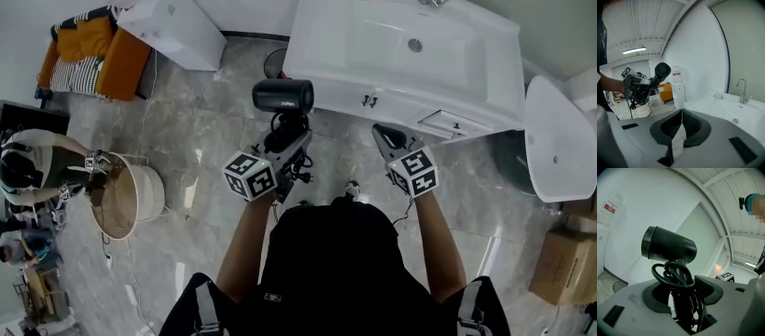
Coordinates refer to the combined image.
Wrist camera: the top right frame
[INFO] the hair dryer at (662, 70) depth (from camera): 0.213 m
[INFO] viewer distance to the sink counter at (702, 101): 0.531 m
[INFO] the point at (648, 53) depth estimate: 2.715 m
[INFO] spatial distance the hair dryer at (662, 70) to the point at (693, 49): 0.932 m
[INFO] front-most of the point at (657, 95), the point at (709, 101): the point at (709, 101)
[INFO] 3D dist the point at (648, 53) to the sink counter at (702, 101): 3.976 m
[INFO] the point at (642, 62) distance from viewpoint: 2.894 m
[INFO] depth reading for the point at (659, 95): 2.597 m
